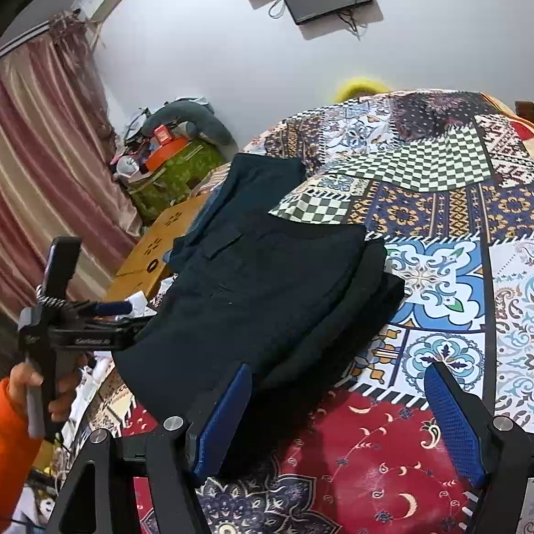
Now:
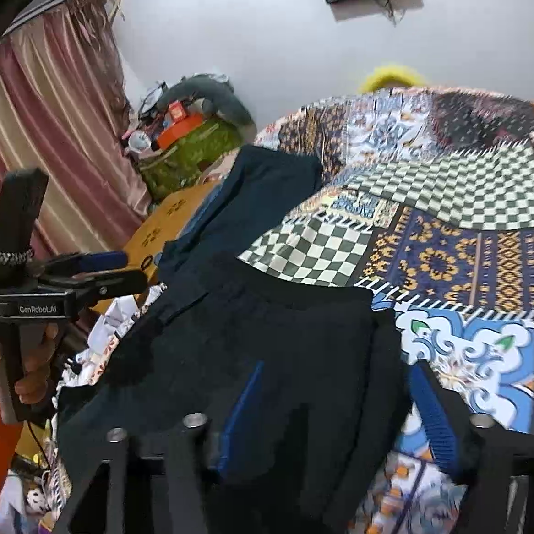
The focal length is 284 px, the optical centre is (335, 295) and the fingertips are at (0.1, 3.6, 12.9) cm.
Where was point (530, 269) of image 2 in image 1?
[474, 208]
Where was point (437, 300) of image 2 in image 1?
[403, 236]
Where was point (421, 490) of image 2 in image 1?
[409, 344]
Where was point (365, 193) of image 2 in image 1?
[342, 175]
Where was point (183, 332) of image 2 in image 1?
[224, 262]
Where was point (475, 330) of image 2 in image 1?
[434, 250]
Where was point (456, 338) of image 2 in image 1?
[420, 255]
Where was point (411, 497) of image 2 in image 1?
[402, 349]
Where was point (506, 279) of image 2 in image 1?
[456, 218]
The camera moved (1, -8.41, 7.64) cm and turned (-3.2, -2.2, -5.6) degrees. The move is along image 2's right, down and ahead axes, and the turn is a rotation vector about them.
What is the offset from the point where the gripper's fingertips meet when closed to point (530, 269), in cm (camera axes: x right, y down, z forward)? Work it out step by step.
Match in image 1: (474, 208)
Lens distortion: too large to triangulate
Depth ≈ 22.8 cm
Right of the camera ≈ 19.0 cm
Down from the camera ≈ -2.6 cm
From the fingertips = (right, down, depth) − fingertips = (19.0, -2.6, 22.8) − (0.1, 3.6, 12.9) = (18.9, -6.2, 9.9) cm
Would the fingertips close on that exact spot? no
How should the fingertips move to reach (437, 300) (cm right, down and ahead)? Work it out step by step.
Match in image 1: (403, 236)
Lens distortion: small
Corrected for the turn = (403, 236) rotated by (3.2, 2.2, 5.6) degrees = (422, 226)
Shift in y = 226 − 300 = -74 px
Pixels from centre = 226 − 295 = -69 px
Depth = (focal length × move down − pixels from centre × move ahead) / shift = (284 × (-8.41) − (-69) × 7.64) / (-74) = (-2388.44 − (-527.16)) / (-74) = -1861.28 / (-74) = 25.2 cm
Right of the camera ≈ 9.4 cm
Down from the camera ≈ 0.4 cm
From the fingertips = (right, down, depth) − fingertips = (9.4, 0.4, 25.2) − (0.1, 3.6, 12.9) = (9.3, -3.2, 12.3) cm
Would the fingertips close on that exact spot? no
